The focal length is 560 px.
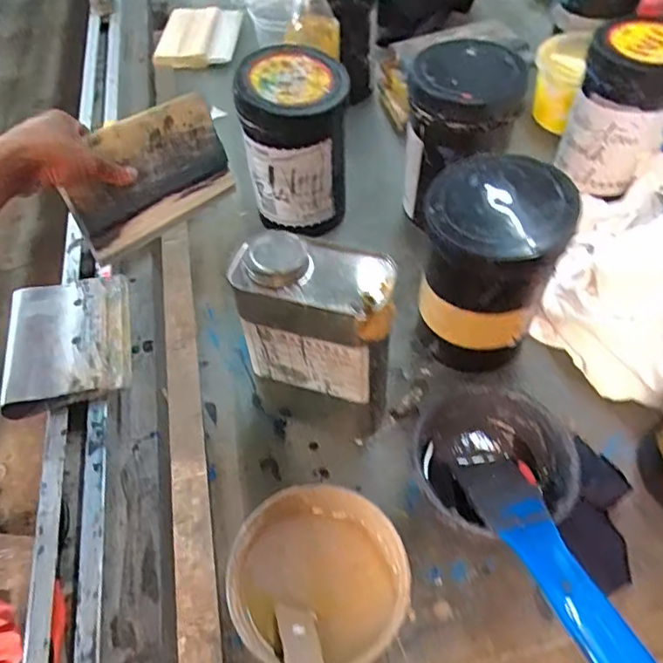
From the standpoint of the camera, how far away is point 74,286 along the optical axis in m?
0.531

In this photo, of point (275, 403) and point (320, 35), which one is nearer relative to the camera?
point (275, 403)

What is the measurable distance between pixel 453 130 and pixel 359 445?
11.79 inches

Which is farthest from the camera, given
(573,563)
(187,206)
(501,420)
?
(187,206)

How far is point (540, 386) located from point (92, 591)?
0.408 metres

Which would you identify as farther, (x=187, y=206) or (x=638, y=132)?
(x=187, y=206)

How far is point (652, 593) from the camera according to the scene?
41.4 centimetres

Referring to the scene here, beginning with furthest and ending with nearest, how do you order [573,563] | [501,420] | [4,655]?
1. [4,655]
2. [501,420]
3. [573,563]

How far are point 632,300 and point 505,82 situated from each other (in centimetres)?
23.2

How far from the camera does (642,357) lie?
1.520 ft

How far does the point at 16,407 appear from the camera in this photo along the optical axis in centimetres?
46.8

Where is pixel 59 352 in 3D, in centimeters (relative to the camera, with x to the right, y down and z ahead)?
(-24.2, 1.8, 50.2)

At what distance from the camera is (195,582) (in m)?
1.246

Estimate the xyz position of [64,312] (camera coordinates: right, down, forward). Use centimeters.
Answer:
(-24.6, -1.7, 51.9)

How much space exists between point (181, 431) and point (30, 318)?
1052 mm

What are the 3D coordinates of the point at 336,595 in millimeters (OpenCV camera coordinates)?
(3, 180, 386)

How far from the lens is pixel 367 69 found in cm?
84.7

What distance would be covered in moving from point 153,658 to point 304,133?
17.57 inches

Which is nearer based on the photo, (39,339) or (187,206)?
(39,339)

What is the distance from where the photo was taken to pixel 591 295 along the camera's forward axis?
52.7cm

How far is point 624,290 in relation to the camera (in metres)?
0.523

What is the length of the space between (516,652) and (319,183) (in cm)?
45.3

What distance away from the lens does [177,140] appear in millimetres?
600
